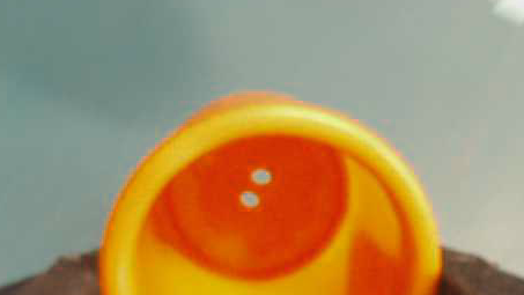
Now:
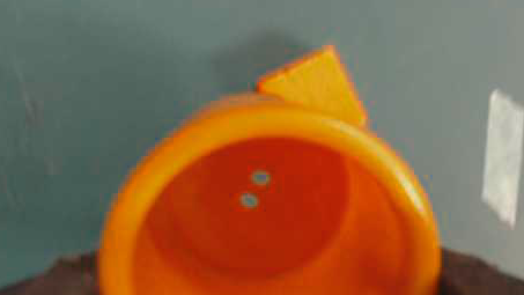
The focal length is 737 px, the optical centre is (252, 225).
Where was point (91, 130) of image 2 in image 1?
out of view
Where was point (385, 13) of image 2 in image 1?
out of view
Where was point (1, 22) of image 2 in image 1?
out of view
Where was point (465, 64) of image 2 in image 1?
out of view
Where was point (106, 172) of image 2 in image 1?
out of view
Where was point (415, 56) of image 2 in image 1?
out of view
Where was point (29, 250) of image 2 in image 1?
out of view
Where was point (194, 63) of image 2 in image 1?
out of view
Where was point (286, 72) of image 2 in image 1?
out of view
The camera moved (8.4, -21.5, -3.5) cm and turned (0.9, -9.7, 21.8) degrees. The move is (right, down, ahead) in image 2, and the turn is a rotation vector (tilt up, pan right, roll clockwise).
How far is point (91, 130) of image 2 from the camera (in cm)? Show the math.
Match in image 1: out of view, so can't triangulate
Estimated depth ≈ 22.9 cm
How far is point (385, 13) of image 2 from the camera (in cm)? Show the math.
Match in image 1: out of view, so can't triangulate
Estimated depth ≈ 22.3 cm
